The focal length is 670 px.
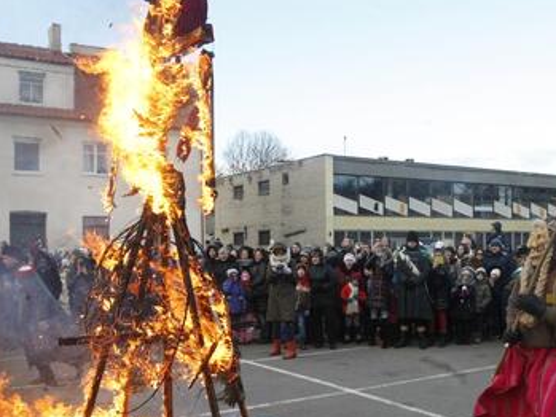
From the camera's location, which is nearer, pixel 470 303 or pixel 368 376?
pixel 368 376

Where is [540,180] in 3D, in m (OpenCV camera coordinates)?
(19.48, -2.02, 49.82)

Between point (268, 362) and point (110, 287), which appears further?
point (268, 362)

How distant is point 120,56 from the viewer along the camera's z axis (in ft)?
16.1

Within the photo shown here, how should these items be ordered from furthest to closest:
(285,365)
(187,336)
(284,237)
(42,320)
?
(284,237), (285,365), (42,320), (187,336)

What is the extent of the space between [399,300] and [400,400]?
4579mm

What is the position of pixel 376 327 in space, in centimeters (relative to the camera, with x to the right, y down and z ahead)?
(191, 229, 1279)

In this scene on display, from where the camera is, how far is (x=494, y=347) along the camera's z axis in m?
12.3

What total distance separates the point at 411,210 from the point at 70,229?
25.9 meters

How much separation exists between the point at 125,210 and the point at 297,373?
49.4 ft

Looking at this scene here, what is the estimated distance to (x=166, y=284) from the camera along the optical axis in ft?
16.5

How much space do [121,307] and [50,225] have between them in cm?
1898

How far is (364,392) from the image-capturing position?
836 cm

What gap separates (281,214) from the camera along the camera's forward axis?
4211cm

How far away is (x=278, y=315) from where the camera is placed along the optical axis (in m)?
11.9

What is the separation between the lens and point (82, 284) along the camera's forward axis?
34.4ft

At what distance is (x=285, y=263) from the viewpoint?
12.3m

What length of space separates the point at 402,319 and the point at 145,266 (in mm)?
8356

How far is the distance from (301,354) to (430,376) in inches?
115

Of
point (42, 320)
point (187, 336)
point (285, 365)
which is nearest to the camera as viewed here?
point (187, 336)

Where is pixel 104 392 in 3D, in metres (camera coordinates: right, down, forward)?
(-2.20, 2.34, 8.41)

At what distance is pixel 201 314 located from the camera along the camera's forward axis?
5.05 m

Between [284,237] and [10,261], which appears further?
[284,237]
